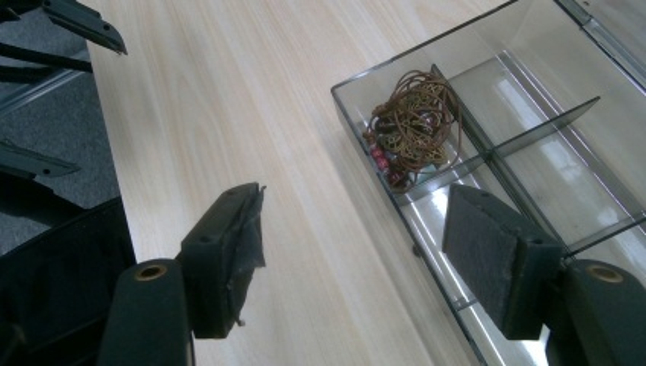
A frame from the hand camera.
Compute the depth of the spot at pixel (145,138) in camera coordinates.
23.7 centimetres

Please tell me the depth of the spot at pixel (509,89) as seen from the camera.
20.0 centimetres

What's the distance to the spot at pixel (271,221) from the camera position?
20.1 centimetres

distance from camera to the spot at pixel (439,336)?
16.7 centimetres

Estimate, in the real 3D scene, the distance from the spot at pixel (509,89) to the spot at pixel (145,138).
24.5 centimetres

